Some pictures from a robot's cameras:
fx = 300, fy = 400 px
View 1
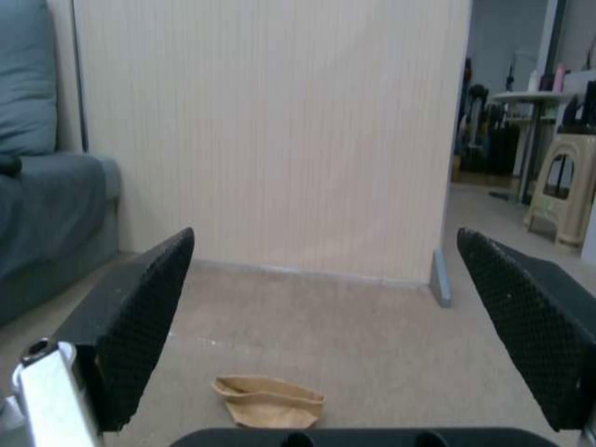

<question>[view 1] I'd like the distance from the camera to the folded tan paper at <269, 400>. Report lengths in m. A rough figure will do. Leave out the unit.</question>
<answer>0.56</answer>
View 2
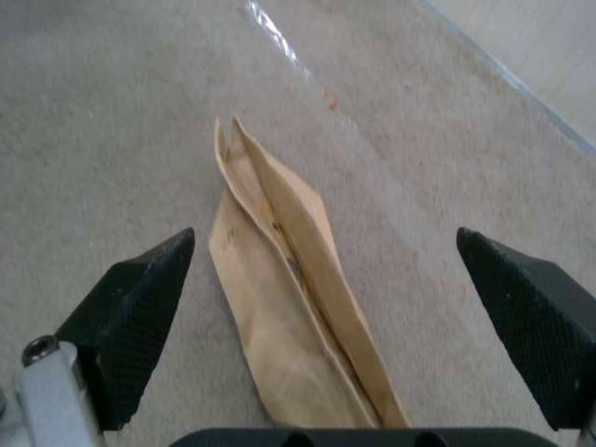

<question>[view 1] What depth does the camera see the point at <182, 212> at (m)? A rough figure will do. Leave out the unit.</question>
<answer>1.15</answer>
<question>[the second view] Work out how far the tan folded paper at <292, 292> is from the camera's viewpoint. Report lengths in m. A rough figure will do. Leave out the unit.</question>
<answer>0.22</answer>
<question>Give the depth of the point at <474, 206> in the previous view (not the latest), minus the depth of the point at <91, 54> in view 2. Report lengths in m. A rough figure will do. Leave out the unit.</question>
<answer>2.13</answer>
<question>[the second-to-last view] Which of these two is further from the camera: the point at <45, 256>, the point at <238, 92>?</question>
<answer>point at <238, 92></answer>
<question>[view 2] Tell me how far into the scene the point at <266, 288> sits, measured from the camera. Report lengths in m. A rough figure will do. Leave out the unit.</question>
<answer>0.22</answer>
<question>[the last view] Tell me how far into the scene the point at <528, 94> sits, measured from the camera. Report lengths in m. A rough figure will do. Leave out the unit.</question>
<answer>0.52</answer>
